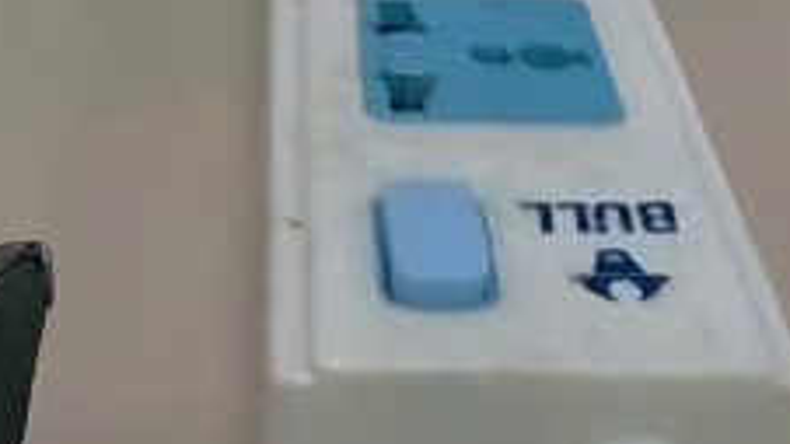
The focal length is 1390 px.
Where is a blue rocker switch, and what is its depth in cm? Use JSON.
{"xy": [431, 239], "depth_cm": 15.2}
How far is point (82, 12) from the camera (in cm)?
26.2
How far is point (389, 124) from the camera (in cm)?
17.4
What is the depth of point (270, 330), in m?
0.147
